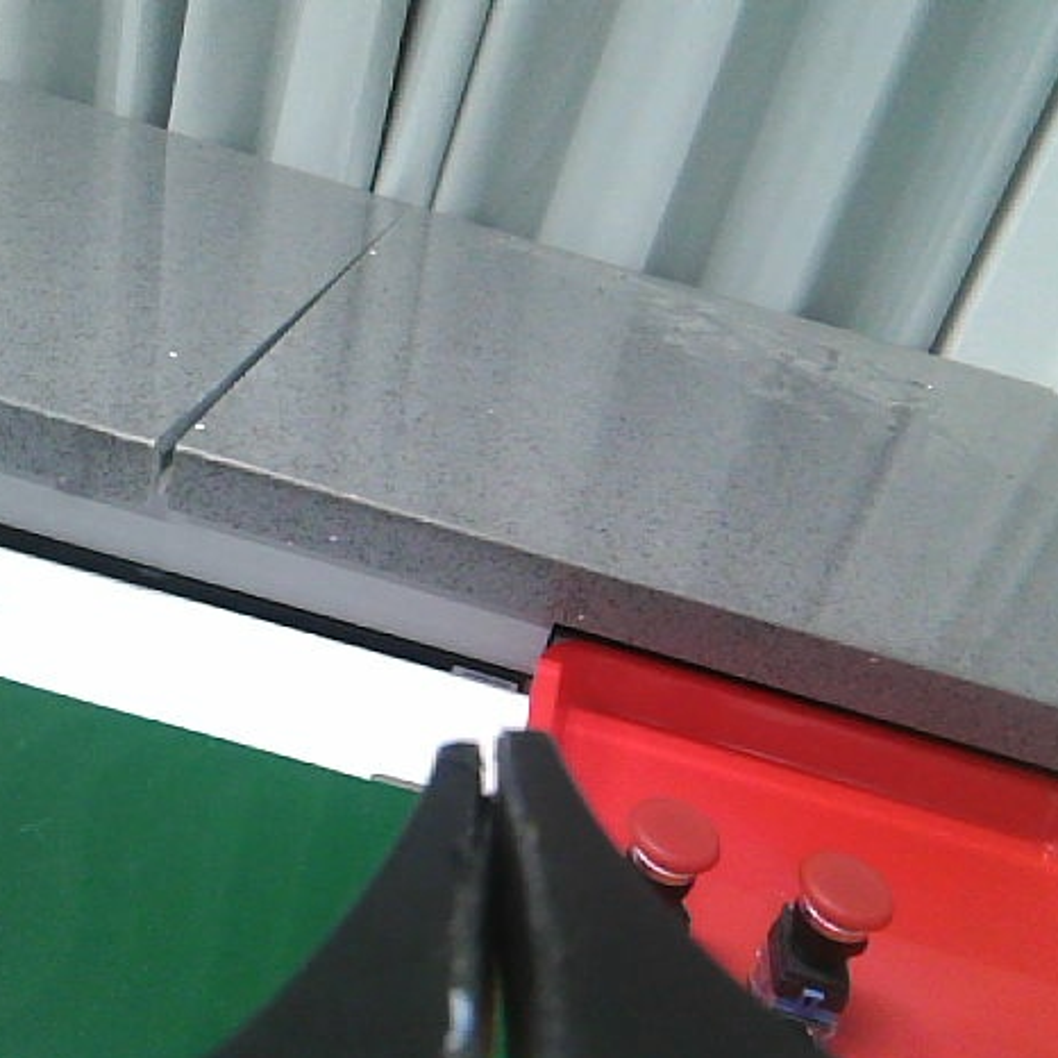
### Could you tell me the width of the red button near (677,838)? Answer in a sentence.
The real width of the red button near (677,838) is roughly 3.8 cm.

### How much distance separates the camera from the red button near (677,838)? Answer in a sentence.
The distance between the lens and the red button near (677,838) is 45.2 cm.

